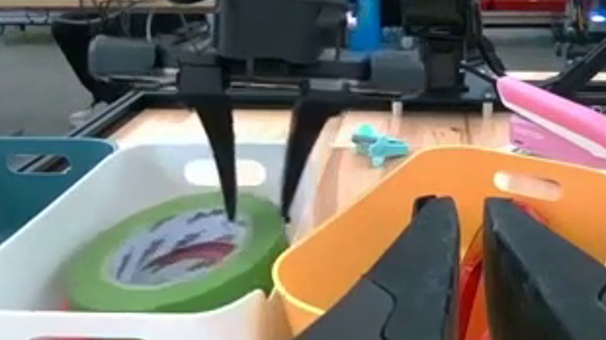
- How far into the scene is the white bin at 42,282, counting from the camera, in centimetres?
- approx. 37cm
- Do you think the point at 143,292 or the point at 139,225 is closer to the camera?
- the point at 143,292
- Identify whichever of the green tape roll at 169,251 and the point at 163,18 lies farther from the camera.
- the point at 163,18
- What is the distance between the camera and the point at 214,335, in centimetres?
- approx. 29cm
